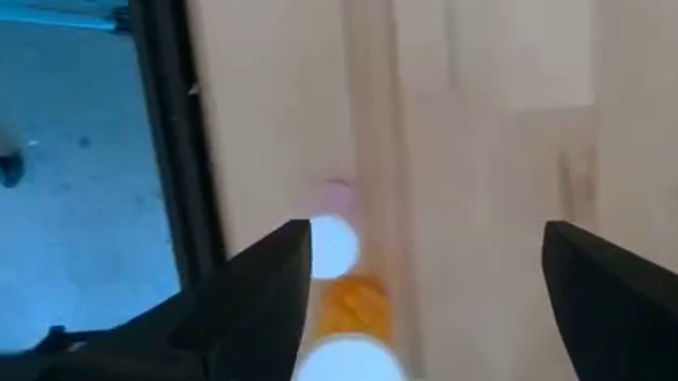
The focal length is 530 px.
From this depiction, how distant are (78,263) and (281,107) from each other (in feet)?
3.461

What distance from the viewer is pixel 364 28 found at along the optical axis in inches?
9.86

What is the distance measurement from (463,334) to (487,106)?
0.128 metres

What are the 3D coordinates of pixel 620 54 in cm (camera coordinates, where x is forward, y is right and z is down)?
(24.0, 13.8, -6.6)

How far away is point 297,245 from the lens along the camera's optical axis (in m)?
0.094

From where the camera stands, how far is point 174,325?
2.58 inches

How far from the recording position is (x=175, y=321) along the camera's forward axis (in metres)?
0.066

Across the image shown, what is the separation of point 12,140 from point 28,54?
0.588ft

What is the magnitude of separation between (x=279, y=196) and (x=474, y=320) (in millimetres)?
126

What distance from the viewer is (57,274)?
1.184 m

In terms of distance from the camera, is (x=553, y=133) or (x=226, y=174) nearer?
(x=553, y=133)

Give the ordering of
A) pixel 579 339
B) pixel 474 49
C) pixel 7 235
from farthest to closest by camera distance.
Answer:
1. pixel 7 235
2. pixel 474 49
3. pixel 579 339

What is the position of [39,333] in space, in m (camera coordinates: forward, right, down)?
(1.235, -0.650, 0.309)

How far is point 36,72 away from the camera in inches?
40.96

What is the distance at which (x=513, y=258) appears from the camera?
10.92 inches

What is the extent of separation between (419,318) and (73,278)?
1.077m

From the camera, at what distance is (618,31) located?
0.779ft

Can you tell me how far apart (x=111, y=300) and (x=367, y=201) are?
105.7 cm

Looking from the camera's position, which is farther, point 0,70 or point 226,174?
point 0,70

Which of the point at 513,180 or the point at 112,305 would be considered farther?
the point at 112,305

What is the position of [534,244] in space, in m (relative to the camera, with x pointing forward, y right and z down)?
(0.274, 0.104, 0.028)

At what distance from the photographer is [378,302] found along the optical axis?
0.891 ft

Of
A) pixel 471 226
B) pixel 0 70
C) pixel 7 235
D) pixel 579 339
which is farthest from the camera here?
pixel 7 235
